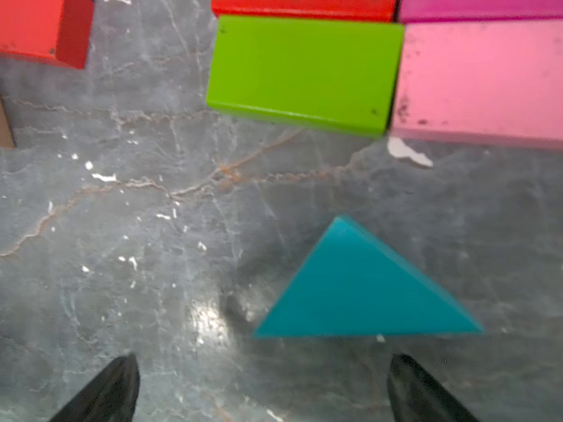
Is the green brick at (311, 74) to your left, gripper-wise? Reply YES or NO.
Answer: NO
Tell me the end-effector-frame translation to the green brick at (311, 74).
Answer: right: 14 millimetres; up: 77 millimetres; forward: 40 millimetres
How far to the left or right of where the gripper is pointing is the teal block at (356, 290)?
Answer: right: 23 millimetres
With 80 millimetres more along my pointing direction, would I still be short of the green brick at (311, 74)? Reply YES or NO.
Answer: NO
